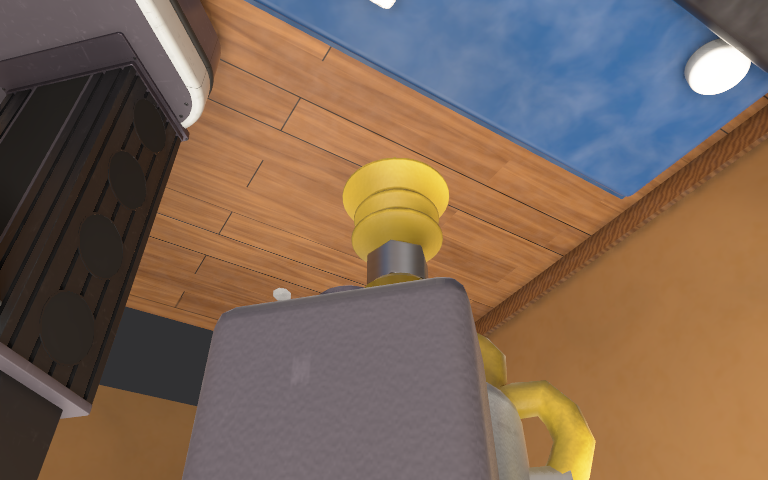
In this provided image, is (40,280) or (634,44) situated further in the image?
(40,280)

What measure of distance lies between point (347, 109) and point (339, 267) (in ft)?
2.318

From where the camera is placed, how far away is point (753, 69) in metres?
0.455

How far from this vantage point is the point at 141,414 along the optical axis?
9.270ft

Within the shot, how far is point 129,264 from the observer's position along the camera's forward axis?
104.7 cm

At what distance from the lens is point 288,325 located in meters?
0.067

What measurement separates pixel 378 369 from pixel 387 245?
0.192 feet

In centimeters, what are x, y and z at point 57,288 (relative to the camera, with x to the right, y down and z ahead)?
(-49.0, 7.3, 86.5)

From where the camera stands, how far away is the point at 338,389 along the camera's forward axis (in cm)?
6.0

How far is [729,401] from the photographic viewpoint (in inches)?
55.66

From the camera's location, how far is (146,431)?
9.165 feet

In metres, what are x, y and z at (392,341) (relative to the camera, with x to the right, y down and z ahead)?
(0.001, 0.011, 0.063)

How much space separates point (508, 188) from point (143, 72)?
1099 millimetres

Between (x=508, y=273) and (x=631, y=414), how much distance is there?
2.213 ft

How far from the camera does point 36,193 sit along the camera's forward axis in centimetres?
94.6

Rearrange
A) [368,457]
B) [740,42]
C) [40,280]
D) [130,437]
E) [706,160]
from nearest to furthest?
1. [368,457]
2. [740,42]
3. [40,280]
4. [706,160]
5. [130,437]

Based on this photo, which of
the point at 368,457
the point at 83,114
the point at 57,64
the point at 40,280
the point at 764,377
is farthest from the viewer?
the point at 764,377

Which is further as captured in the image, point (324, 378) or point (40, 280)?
point (40, 280)

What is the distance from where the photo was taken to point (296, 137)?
1.648m

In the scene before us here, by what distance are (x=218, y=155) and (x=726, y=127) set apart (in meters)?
1.461

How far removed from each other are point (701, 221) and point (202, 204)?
1.508 metres

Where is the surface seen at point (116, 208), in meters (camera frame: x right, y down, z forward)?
(-0.484, -0.057, 1.044)

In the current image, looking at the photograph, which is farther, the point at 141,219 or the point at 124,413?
the point at 124,413
